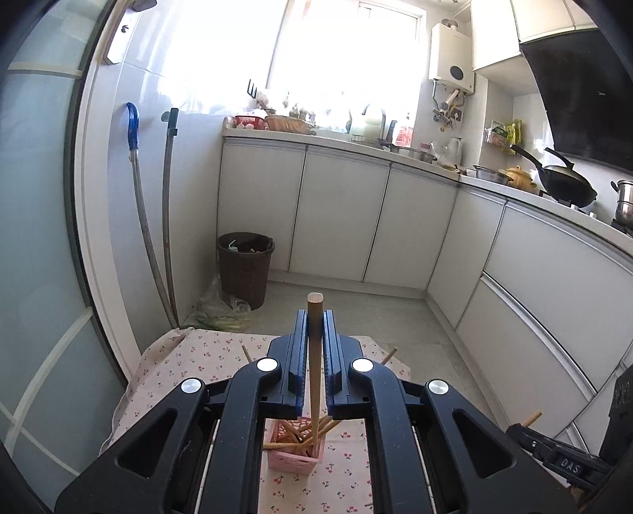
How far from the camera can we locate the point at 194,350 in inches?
18.88

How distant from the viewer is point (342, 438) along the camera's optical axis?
0.350 metres

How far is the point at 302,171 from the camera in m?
1.069

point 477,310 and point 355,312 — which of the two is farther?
point 355,312

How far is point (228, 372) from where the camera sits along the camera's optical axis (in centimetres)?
44.4

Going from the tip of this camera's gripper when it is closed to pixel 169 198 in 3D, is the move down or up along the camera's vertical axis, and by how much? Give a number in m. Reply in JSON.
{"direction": "up", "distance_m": 0.226}

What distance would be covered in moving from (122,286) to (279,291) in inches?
33.37

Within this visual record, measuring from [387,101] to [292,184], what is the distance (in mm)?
1070

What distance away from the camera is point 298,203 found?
1.132 m

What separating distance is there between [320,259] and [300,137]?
24.07 inches

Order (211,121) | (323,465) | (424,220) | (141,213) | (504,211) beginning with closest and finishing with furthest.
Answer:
(323,465)
(141,213)
(504,211)
(211,121)
(424,220)

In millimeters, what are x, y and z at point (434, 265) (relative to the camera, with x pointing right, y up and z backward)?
(674, -46, -1274)

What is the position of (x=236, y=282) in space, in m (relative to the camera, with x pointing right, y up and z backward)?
(-0.331, -0.101, -0.978)

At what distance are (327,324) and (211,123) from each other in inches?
40.02

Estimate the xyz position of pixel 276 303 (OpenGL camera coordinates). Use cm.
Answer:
(-19.2, -21.8, -115.7)

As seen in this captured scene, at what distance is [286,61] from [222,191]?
1185 millimetres

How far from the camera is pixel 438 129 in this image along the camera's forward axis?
143.4 centimetres

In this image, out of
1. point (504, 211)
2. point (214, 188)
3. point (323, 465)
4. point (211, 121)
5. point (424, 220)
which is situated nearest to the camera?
point (323, 465)

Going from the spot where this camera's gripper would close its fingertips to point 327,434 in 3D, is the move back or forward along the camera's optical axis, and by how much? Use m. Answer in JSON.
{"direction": "forward", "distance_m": 0.224}

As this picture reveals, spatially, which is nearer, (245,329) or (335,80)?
(245,329)

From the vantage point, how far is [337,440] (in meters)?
0.344

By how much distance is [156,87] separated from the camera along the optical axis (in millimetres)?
413

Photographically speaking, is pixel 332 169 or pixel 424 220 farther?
pixel 424 220

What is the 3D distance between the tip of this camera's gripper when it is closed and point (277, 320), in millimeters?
955

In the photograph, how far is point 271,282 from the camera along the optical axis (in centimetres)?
130.9

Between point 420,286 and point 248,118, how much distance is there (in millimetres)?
1316

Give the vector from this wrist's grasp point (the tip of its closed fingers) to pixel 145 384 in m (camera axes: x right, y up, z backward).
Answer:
(-0.348, -0.222, -0.225)
